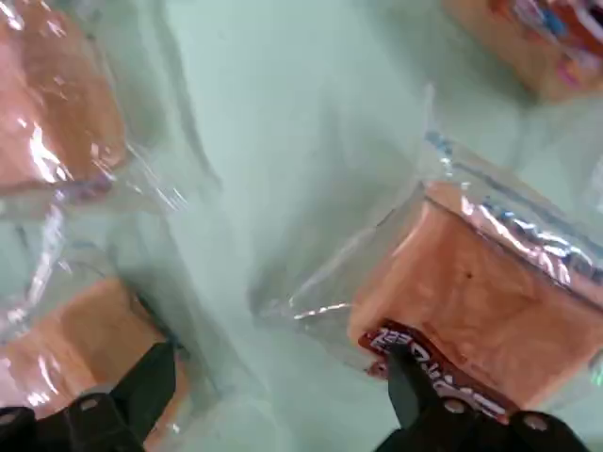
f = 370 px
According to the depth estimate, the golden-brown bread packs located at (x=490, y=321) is 4.8 in from the camera.
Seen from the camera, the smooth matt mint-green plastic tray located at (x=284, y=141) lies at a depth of 6.8 in.
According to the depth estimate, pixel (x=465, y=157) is 6.4 in from the camera.
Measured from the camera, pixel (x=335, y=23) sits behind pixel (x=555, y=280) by 1.8 in.
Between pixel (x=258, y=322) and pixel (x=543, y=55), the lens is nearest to pixel (x=543, y=55).
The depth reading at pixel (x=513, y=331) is 4.8 in.
